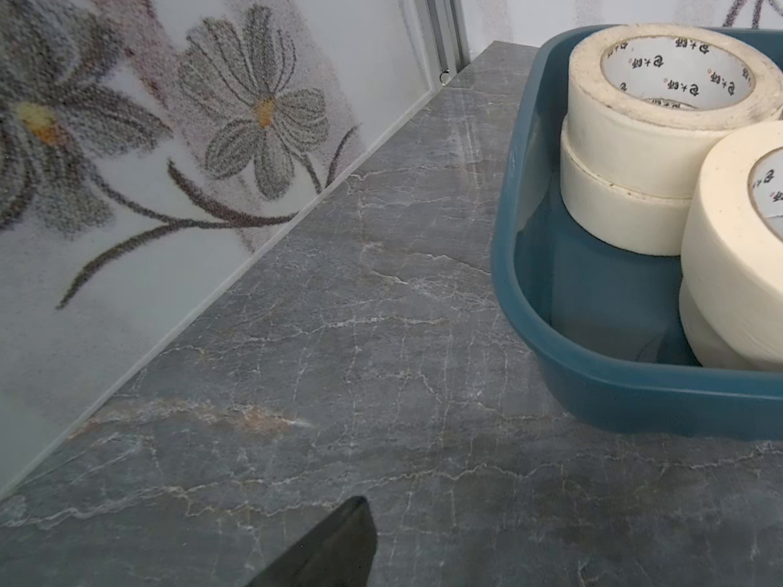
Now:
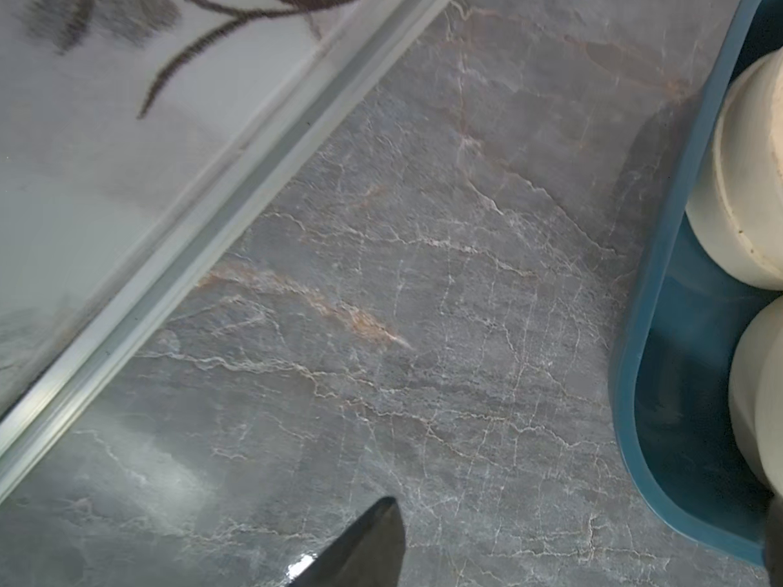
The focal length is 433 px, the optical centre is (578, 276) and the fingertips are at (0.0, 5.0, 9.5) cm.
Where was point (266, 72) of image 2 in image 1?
[194, 273]
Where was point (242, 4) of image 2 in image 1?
[174, 214]
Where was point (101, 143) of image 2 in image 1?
[11, 331]
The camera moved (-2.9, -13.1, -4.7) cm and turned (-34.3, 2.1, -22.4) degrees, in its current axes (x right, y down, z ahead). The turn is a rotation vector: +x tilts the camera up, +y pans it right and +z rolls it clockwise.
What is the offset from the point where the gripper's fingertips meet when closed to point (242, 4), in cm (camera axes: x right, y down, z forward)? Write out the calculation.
Match in image 1: (174, 214)
Lens distortion: small
Without the rotation = (174, 214) rotated by (34.3, -2.1, 22.4) degrees = (61, -421)
Shift in y = -421 − 4 = -425 px
Pixels from centre = -421 − 276 = -697 px
Depth = (focal length × move down − pixels from centre × move ahead) ÷ shift = (433 × (-13.1) − (-697) × (-4.7)) ÷ (-425) = (-5672.3 − 3275.9) ÷ (-425) = -8948.2 ÷ (-425) = 21.1 cm
Right of the camera ≈ -16.5 cm
Down from the camera ≈ -12.5 cm
From the fingertips = (right, down, depth) − fingertips = (-16.5, -12.5, 21.1) − (0.0, 5.0, 9.5) = (-16.5, -17.5, 11.6) cm
If I closed now, would that point be between the fingertips? no
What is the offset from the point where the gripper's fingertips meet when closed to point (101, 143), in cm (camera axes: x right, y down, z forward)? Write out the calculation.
Match in image 1: (11, 331)
Lens distortion: small
Without the rotation = (11, 331) rotated by (34.3, -2.1, 22.4) degrees = (-147, -286)
Shift in y = -286 − 143 = -429 px
Pixels from centre = -286 − 276 = -562 px
Depth = (focal length × move down − pixels from centre × move ahead) ÷ shift = (433 × (-13.1) − (-562) × (-4.7)) ÷ (-429) = (-5672.3 − 2641.4) ÷ (-429) = -8313.7 ÷ (-429) = 19.4 cm
Right of the camera ≈ -21.5 cm
Down from the camera ≈ -5.6 cm
From the fingertips = (right, down, depth) − fingertips = (-21.5, -5.6, 19.4) − (0.0, 5.0, 9.5) = (-21.5, -10.6, 9.9) cm
If I closed now, would that point be between the fingertips? no
